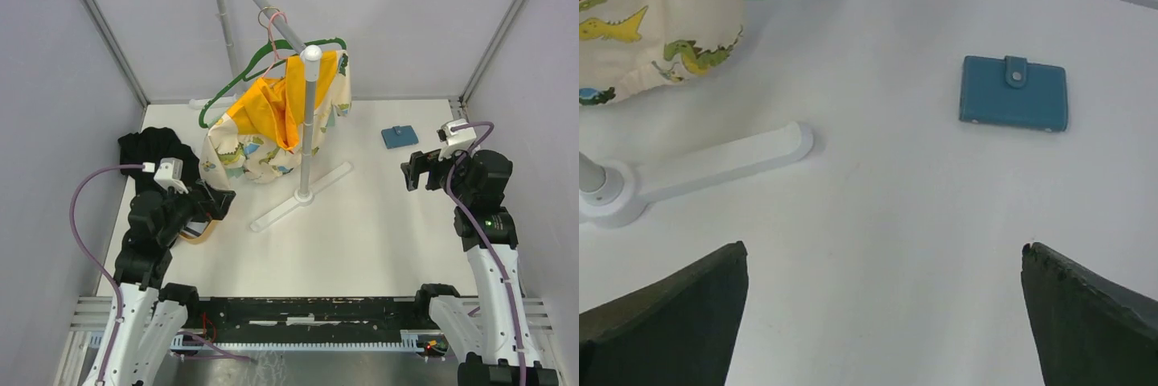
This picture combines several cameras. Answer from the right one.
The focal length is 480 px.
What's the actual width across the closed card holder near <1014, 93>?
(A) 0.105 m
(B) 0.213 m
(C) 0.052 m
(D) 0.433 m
(A)
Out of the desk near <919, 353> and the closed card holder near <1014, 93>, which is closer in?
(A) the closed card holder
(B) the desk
(B)
